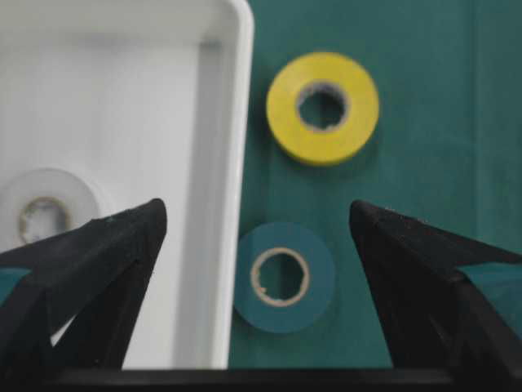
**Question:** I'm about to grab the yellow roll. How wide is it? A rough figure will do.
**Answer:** 76 millimetres.

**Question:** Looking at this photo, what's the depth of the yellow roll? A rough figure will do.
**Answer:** 358 millimetres.

